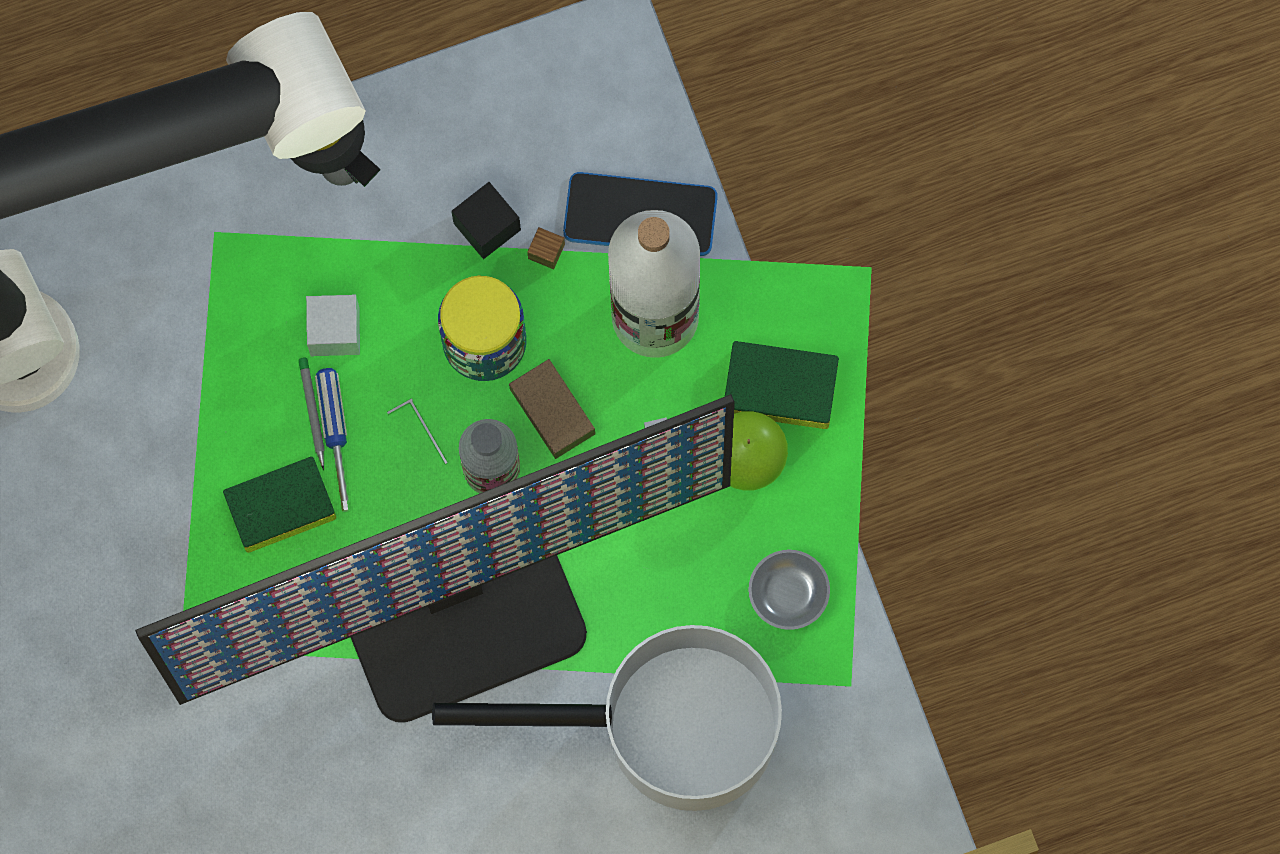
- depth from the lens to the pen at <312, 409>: 4.6m
